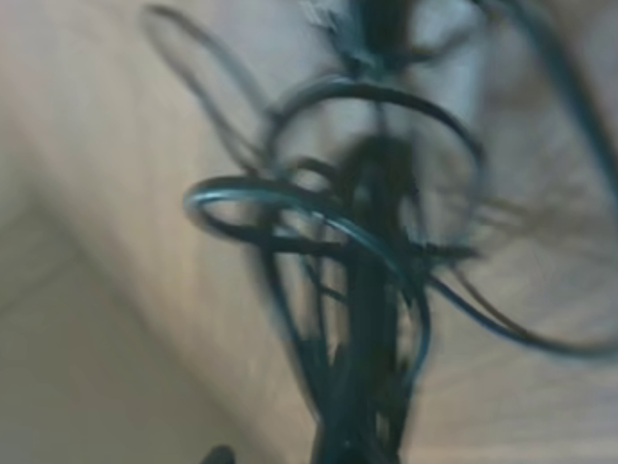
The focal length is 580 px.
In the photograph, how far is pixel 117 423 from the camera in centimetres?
81.7

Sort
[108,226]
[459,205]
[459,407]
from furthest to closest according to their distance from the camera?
[108,226] > [459,407] > [459,205]

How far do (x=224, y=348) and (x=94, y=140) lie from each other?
9.75 inches

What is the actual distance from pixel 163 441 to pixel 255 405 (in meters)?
0.23

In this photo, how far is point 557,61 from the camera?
0.14 m

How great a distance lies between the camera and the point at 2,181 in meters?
0.83

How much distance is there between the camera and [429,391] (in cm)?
30.0

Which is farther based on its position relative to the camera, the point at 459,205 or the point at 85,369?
the point at 85,369

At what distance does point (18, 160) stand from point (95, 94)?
43.6cm

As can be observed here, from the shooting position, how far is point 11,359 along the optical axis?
0.83 meters

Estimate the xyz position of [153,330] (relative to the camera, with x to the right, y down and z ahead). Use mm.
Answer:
(-230, 145, 842)

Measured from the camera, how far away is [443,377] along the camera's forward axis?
0.28m

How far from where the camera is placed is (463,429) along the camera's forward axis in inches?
11.80

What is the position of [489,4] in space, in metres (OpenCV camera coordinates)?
(0.042, -0.053, 0.140)

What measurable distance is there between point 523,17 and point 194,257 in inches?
13.73

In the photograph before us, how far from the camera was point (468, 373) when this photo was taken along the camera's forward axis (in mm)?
258

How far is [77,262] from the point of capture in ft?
2.91

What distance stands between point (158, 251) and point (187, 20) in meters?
0.31

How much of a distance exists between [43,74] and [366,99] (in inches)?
12.94

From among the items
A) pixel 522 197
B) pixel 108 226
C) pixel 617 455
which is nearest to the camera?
pixel 522 197

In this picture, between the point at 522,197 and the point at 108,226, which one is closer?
the point at 522,197

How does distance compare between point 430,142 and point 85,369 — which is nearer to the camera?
point 430,142

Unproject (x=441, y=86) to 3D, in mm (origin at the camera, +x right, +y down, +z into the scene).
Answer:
(37, -41, 166)
